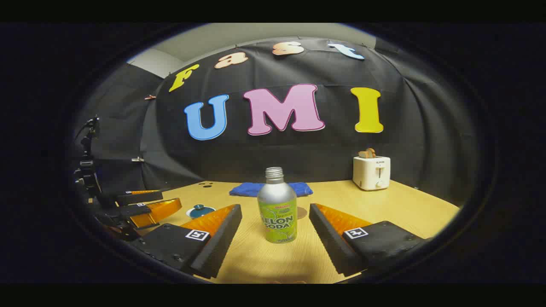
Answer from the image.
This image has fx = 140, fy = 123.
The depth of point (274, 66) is 567 millimetres.
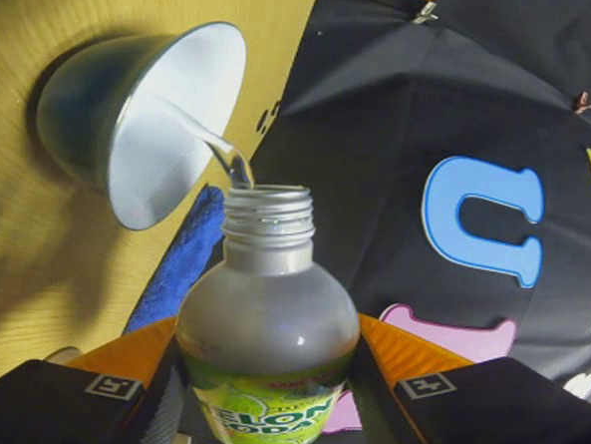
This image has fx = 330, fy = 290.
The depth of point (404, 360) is 93 millimetres.
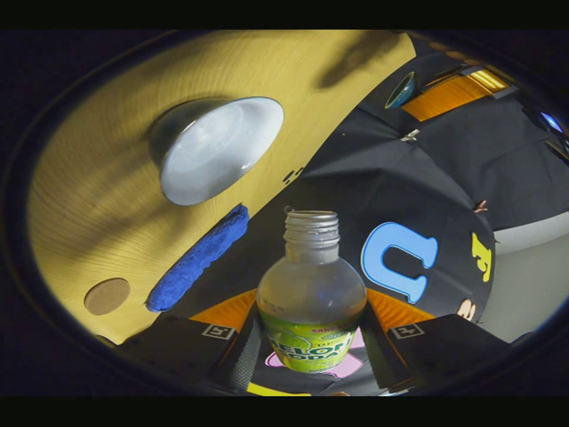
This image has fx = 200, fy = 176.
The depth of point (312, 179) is 606 millimetres.
